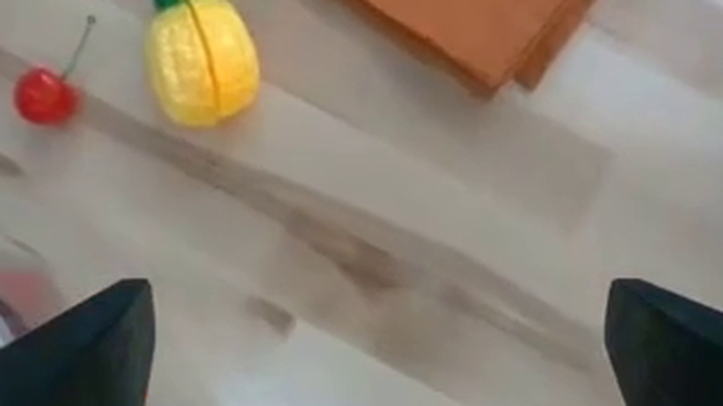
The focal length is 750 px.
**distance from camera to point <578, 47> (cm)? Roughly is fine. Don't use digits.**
thirty-six centimetres

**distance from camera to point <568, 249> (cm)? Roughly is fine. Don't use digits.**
thirty-four centimetres

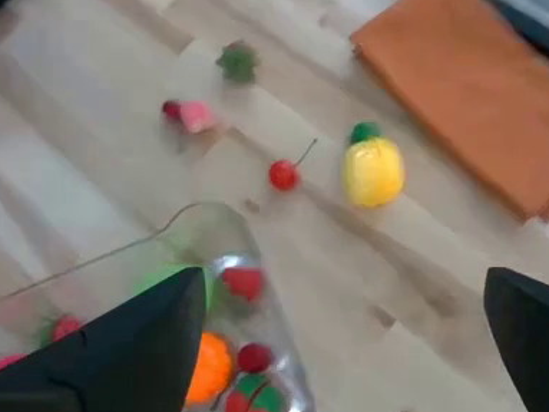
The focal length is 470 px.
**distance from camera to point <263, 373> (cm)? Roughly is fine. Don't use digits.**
thirty-five centimetres

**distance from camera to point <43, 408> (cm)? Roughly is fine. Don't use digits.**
five centimetres

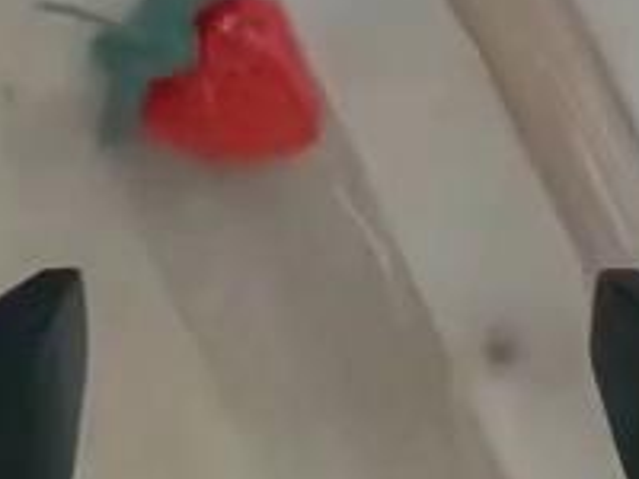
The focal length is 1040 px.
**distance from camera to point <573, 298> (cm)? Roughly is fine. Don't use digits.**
twenty-one centimetres

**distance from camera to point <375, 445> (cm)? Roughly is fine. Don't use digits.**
twenty-one centimetres

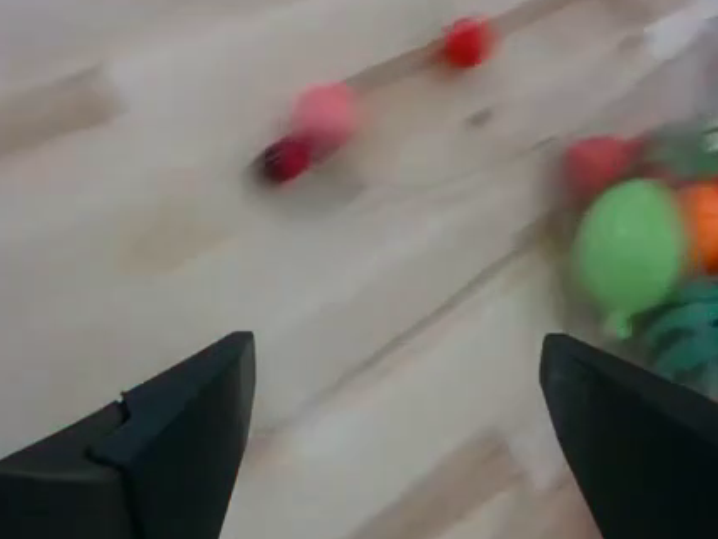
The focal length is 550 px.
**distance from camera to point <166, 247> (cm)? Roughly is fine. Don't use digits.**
twenty-two centimetres

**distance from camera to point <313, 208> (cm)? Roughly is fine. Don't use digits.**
twenty-five centimetres

